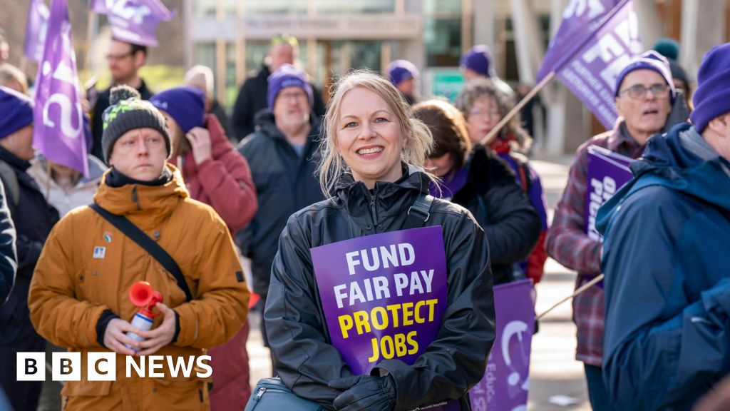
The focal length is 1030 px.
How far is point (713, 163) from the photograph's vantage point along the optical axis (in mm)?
2869

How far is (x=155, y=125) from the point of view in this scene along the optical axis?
4391 mm

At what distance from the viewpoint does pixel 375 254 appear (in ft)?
10.5

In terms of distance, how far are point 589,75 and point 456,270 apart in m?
3.08

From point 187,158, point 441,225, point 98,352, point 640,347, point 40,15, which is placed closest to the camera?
point 640,347

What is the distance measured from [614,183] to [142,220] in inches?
84.4

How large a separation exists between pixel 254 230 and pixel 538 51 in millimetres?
27584

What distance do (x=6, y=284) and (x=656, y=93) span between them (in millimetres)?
3043

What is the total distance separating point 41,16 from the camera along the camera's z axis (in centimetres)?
784

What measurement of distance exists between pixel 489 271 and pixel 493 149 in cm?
283

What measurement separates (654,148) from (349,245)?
954 millimetres

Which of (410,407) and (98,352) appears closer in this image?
(410,407)

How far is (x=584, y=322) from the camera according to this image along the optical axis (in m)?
4.87

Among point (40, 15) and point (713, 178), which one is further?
point (40, 15)

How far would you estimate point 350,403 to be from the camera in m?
2.96

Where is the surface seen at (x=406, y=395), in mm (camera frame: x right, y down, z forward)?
(121, 550, 2990)

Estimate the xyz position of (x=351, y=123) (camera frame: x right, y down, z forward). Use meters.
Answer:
(-0.04, -0.28, 3.46)

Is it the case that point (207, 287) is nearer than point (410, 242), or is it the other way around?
point (410, 242)

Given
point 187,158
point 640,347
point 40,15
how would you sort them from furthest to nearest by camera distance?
point 40,15 > point 187,158 > point 640,347

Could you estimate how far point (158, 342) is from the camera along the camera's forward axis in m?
4.02

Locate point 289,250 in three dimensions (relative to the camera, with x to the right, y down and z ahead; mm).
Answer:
(-240, 142, 3299)

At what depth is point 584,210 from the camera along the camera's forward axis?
5.02 metres

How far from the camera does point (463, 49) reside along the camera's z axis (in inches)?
1475
